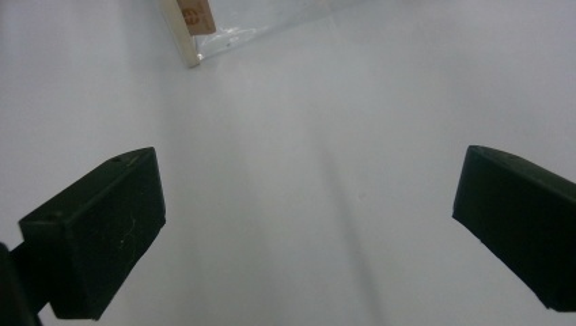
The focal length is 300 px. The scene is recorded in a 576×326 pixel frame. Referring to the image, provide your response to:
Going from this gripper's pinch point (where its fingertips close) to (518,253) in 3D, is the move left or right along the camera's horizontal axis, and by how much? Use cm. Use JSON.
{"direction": "right", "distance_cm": 4.7}

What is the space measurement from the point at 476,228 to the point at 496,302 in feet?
0.429

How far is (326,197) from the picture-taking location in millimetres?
193

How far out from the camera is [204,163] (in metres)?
0.204

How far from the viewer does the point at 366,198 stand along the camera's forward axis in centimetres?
19.2

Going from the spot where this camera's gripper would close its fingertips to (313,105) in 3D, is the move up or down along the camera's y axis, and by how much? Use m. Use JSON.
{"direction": "up", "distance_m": 0.047}

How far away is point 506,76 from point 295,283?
202 millimetres

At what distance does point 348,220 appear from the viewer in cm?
18.9

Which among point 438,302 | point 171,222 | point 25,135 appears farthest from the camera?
point 25,135

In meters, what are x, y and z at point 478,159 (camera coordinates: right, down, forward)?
(0.052, -0.001, 0.080)

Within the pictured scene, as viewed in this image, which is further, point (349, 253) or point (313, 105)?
point (313, 105)

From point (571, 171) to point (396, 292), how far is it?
0.138 metres

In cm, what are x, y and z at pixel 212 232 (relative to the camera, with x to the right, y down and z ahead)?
(-4.9, 4.6, 19.2)

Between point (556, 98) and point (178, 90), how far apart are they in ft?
0.869

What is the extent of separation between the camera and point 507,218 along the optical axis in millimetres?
73

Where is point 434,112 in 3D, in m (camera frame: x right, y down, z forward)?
(0.101, -0.035, 0.203)

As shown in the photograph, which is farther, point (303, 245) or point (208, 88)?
point (208, 88)

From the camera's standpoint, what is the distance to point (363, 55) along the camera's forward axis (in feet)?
0.711

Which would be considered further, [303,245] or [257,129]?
[257,129]

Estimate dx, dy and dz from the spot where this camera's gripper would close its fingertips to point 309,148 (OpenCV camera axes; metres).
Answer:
(0.006, -0.016, 0.090)

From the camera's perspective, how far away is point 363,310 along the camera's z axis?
17.6 centimetres

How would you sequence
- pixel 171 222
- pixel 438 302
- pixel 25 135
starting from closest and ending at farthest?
pixel 438 302, pixel 171 222, pixel 25 135

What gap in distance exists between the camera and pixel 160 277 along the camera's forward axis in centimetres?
18.7

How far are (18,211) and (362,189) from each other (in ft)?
0.774

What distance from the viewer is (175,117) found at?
21.3 centimetres

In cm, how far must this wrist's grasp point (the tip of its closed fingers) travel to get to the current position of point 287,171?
8.7

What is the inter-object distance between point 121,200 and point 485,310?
202 mm
